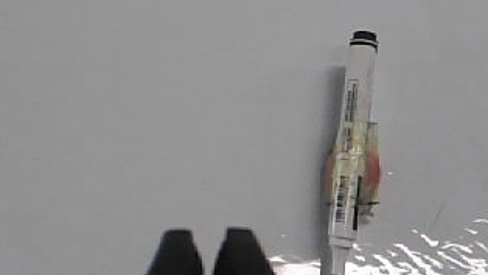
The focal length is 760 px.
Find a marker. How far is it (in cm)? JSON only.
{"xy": [352, 154], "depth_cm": 40.1}
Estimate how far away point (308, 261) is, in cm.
41.0
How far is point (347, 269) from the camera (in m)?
0.41
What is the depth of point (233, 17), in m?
0.45
